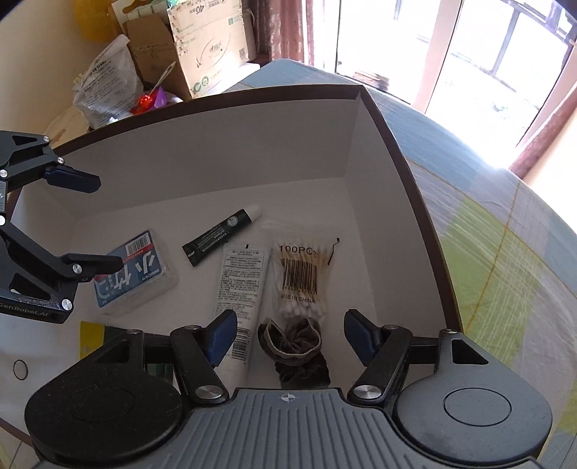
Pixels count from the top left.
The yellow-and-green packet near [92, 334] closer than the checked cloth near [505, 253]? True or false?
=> True.
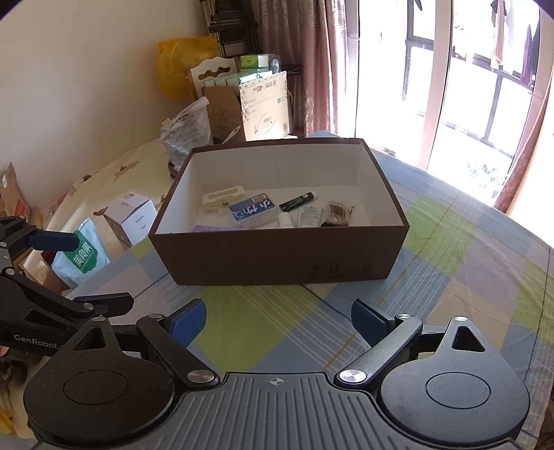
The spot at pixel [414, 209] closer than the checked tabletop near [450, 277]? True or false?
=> False.
